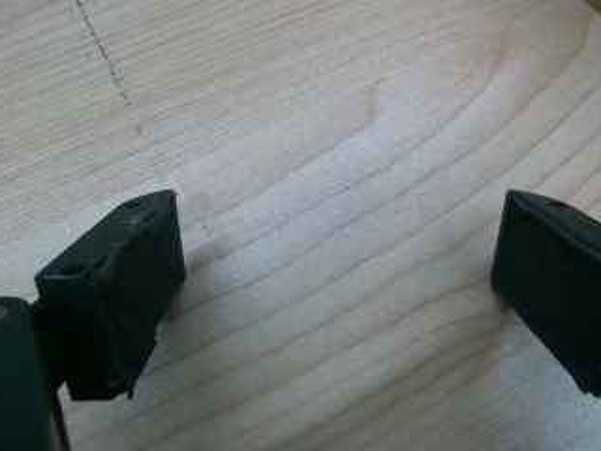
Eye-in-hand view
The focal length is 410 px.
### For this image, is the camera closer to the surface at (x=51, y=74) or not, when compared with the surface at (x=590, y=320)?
no

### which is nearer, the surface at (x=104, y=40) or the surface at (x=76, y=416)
the surface at (x=76, y=416)

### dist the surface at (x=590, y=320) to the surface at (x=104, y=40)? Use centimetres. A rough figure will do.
approx. 15 cm

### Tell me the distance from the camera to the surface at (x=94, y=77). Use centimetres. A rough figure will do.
approx. 13 cm

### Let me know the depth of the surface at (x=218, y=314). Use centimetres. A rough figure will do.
approx. 10 cm

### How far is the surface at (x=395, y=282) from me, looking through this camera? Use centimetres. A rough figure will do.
approx. 10 cm

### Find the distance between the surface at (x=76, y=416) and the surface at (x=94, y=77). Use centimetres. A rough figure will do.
approx. 10 cm

